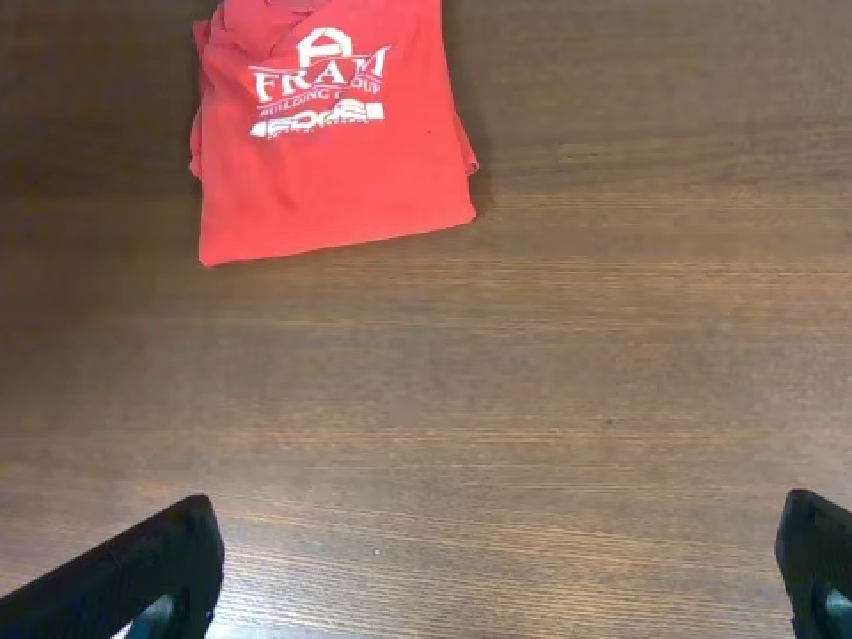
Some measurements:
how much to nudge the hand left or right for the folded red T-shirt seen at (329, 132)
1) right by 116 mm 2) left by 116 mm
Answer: 2) left by 116 mm
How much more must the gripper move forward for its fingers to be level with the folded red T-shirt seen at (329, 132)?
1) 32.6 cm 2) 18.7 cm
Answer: 1) 32.6 cm
